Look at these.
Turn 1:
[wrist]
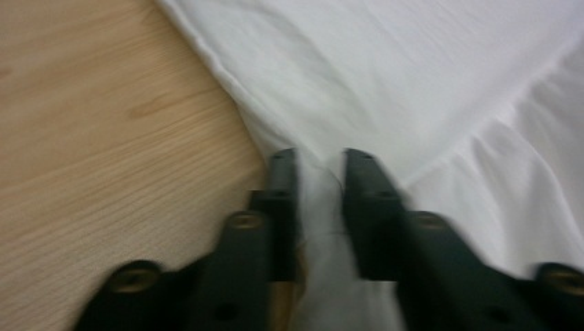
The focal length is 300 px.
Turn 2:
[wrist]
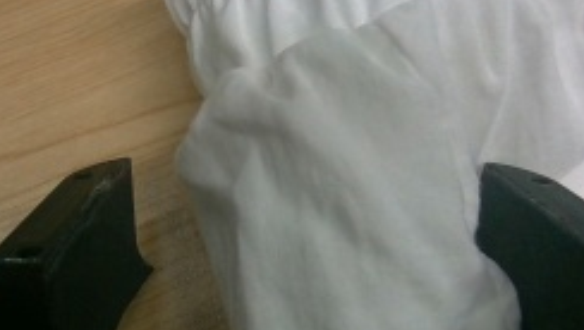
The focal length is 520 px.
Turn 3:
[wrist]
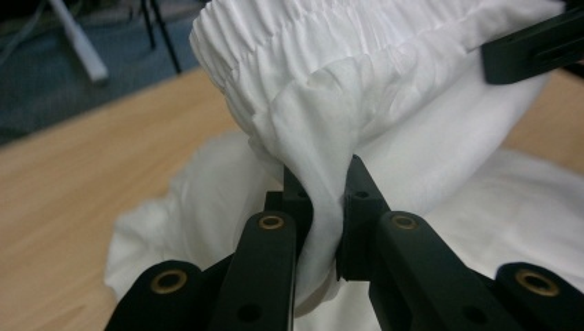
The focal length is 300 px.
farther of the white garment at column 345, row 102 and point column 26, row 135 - point column 26, row 135
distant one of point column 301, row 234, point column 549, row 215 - point column 549, row 215
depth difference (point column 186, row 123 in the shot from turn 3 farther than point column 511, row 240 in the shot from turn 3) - 7.5 cm
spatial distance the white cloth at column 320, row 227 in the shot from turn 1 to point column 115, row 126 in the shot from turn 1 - 9.9 cm
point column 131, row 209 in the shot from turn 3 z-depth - 25.5 cm
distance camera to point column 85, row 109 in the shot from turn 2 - 11.8 cm
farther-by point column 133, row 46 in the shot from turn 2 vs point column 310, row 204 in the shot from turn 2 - 3.9 cm
